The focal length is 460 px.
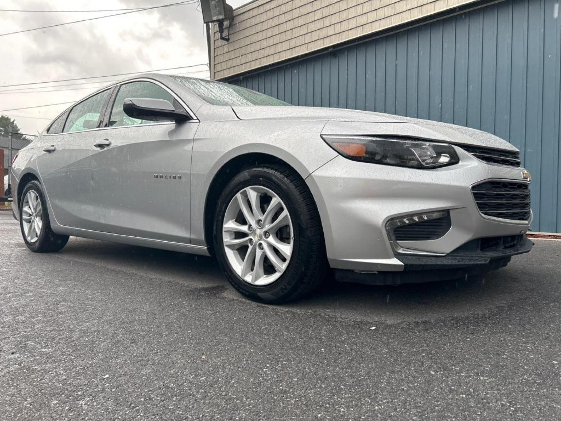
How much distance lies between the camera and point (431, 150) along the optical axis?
90.2 inches

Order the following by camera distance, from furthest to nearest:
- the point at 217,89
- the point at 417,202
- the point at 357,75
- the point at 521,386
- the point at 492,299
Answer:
the point at 357,75 → the point at 217,89 → the point at 492,299 → the point at 417,202 → the point at 521,386

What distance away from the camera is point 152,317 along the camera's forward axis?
7.92 feet

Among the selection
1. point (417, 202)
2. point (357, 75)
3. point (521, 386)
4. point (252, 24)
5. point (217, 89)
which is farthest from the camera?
point (252, 24)

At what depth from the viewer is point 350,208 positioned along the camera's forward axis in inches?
88.7

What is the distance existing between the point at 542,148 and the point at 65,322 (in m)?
5.64

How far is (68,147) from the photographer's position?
4.04 metres

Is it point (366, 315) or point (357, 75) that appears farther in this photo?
point (357, 75)

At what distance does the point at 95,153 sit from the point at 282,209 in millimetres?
1898

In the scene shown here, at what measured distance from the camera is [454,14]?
20.7ft

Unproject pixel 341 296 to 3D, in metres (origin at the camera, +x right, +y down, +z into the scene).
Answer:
(0.37, 0.51, 2.75)

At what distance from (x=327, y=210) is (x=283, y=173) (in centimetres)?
36

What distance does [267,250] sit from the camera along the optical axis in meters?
2.55

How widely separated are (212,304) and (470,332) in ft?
4.47

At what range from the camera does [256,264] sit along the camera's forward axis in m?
2.61

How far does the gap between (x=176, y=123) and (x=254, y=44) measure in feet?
23.1

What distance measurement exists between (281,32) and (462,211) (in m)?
7.52

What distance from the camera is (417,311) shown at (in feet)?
7.93

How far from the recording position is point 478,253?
2291mm

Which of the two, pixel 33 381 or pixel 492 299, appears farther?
pixel 492 299

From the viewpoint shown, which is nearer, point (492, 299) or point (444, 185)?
point (444, 185)

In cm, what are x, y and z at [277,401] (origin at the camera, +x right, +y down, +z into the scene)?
(-1, 62, 150)

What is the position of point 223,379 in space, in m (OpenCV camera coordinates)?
(-0.21, 0.61, 1.67)
